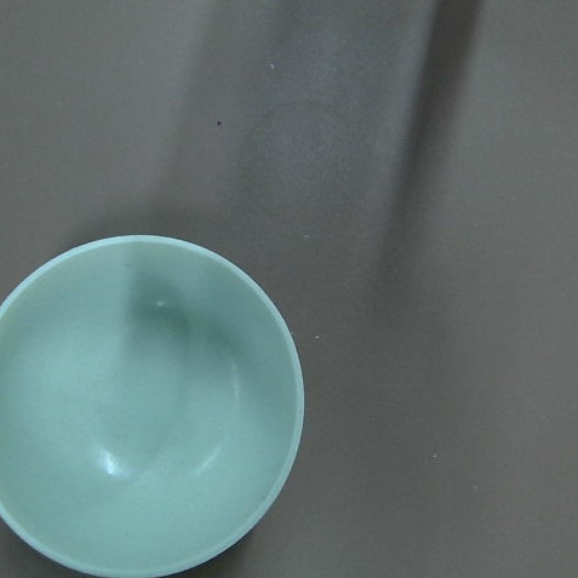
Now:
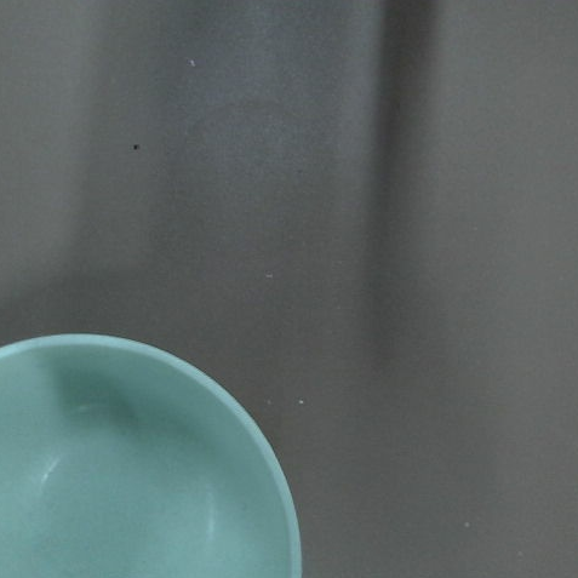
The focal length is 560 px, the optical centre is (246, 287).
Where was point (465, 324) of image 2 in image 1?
[457, 298]
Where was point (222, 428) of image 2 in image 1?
[256, 331]
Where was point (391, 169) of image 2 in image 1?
[416, 169]
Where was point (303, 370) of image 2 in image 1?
[322, 313]
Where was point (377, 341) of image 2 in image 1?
[384, 300]
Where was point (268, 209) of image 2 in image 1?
[313, 185]
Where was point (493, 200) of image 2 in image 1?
[494, 205]
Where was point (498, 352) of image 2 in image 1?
[481, 324]
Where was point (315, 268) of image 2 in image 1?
[344, 236]
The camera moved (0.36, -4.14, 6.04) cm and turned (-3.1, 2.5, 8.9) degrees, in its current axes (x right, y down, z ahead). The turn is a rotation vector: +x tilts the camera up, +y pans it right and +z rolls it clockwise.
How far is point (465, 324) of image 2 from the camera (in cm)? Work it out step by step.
Match in image 1: (457, 298)
Lens distortion: small
With the camera's turn undone = (457, 298) rotated by (3.1, -2.5, -8.9) degrees = (427, 237)
Disparity in y = 237 − 324 = -87 px
Pixels from centre = 237 − 287 = -50 px
Depth = (focal length × move down − pixels from centre × move ahead) ÷ disparity = (560 × (-4.14) − (-50) × 6.04) ÷ (-87) = (-2318.4 − (-302)) ÷ (-87) = -2016.4 ÷ (-87) = 23.2 cm
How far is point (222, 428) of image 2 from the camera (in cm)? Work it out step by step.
Match in image 1: (256, 331)
Lens distortion: small
With the camera's turn undone = (256, 331) rotated by (3.1, -2.5, -8.9) degrees = (236, 301)
Disparity in y = 301 − 428 = -127 px
Pixels from centre = 301 − 287 = 14 px
Depth = (focal length × move down − pixels from centre × move ahead) ÷ disparity = (560 × (-4.14) − 14 × 6.04) ÷ (-127) = (-2318.4 − 84.56) ÷ (-127) = -2402.96 ÷ (-127) = 18.9 cm
